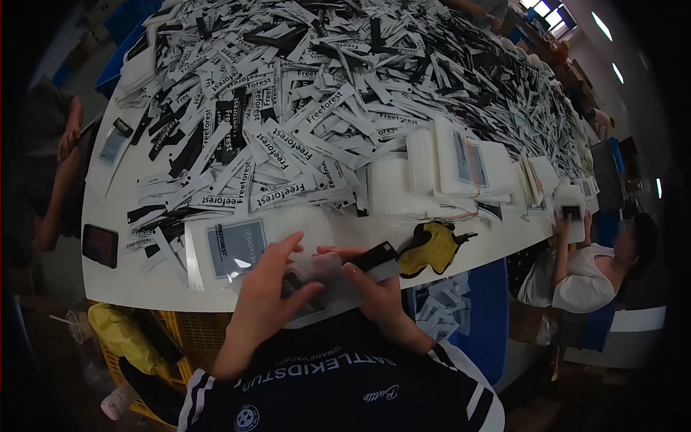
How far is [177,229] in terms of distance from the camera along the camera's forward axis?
0.32m

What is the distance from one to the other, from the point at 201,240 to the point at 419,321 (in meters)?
0.79

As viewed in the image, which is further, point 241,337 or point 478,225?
point 478,225

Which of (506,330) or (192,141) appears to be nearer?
(192,141)

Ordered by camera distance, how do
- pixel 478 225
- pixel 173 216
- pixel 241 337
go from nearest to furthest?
1. pixel 241 337
2. pixel 173 216
3. pixel 478 225

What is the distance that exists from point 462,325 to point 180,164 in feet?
3.65

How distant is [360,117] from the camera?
0.37m

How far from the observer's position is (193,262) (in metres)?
0.31

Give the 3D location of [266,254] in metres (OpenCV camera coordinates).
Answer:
(-0.082, 0.043, 0.229)

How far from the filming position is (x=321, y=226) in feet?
1.13

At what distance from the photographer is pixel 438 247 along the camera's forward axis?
395 millimetres

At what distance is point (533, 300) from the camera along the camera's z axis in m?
0.59

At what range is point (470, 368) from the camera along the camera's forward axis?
233 mm

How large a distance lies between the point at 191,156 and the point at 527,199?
66.9 cm

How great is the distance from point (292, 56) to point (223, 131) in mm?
207

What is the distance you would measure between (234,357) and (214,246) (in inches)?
7.31

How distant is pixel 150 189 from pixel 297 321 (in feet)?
1.25

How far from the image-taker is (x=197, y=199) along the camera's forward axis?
31.9cm

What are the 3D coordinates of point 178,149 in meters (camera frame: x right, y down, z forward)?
(-0.307, -0.123, 0.319)

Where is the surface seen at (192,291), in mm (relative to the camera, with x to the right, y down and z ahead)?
(-268, 137, 312)

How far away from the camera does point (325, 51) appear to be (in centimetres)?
35.9

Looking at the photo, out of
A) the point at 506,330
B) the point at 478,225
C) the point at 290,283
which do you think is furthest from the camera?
the point at 506,330

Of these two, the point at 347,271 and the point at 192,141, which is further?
the point at 192,141
